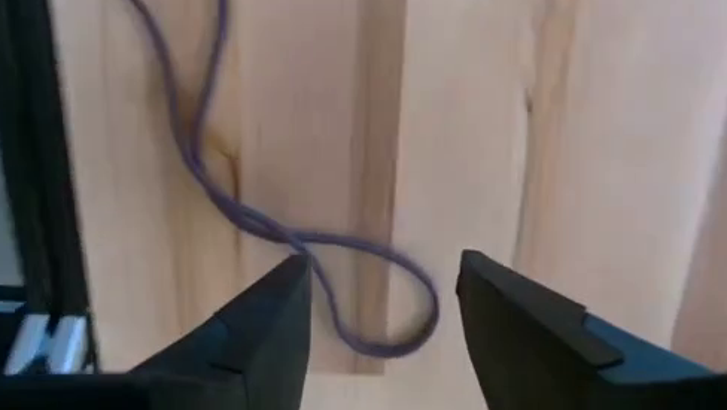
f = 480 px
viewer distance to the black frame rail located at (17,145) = 13.2 cm
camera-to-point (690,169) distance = 13.4 cm
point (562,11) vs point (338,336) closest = Point (562,11)
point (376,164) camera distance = 13.4 cm
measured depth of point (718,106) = 12.8 cm
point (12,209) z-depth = 13.8 cm
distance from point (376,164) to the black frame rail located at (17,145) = 10.2 cm
